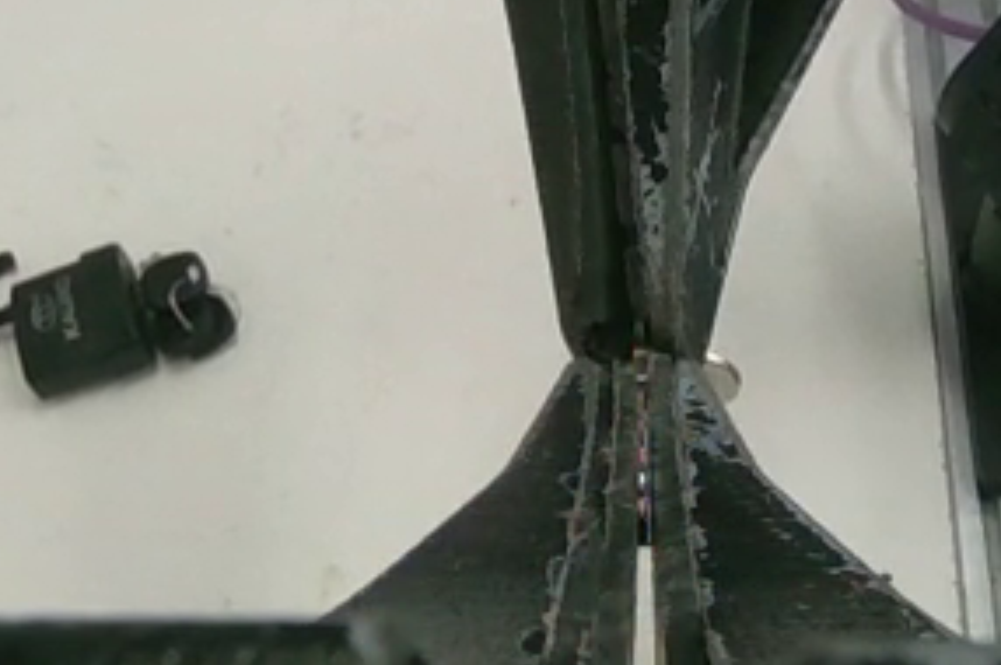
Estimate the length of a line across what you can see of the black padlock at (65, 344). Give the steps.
True size ≈ 5.3 cm
Opposite edges: (61, 267), (69, 392)
Size in the image = √((69 - 61)² + (392 - 267)²) = 125 px
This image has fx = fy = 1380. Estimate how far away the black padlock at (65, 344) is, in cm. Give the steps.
Depth = focal length × true size / size in the image = 1380 × 5.3 / 125 = 58.5 cm
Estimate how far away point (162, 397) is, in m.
0.563
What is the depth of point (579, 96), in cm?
14.0
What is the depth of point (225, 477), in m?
0.542
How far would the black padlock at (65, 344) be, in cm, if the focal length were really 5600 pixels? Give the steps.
Depth = focal length × true size / size in the image = 5600 × 5.3 / 125 = 237.4 cm
